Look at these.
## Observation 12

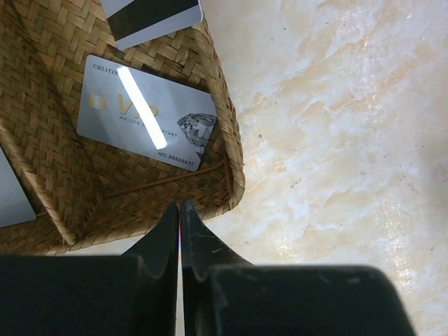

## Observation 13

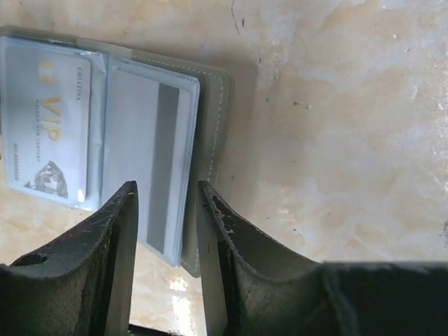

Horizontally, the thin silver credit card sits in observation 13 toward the left.
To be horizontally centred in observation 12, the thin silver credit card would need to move right.
